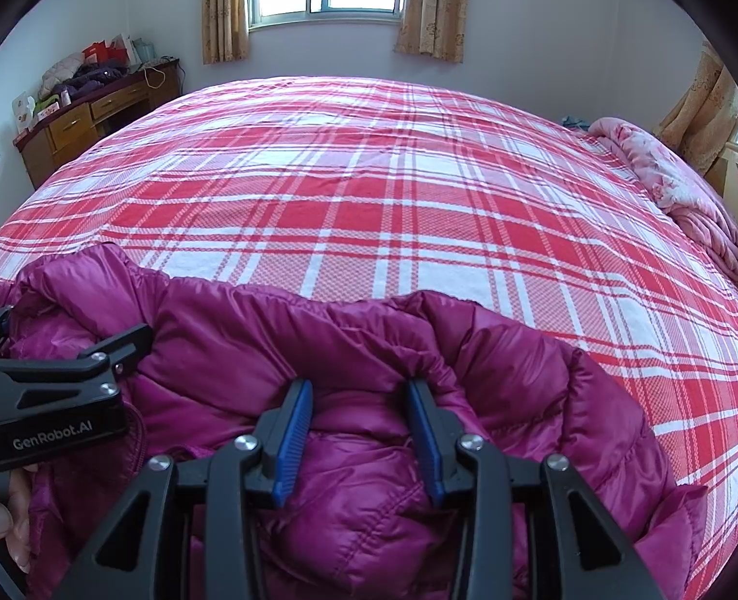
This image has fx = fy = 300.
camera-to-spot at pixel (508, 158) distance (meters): 0.32
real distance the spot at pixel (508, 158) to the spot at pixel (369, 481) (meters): 0.39
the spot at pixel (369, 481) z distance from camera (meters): 0.08
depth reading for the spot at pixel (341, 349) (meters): 0.11
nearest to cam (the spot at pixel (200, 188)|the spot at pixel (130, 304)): spot at pixel (130, 304)
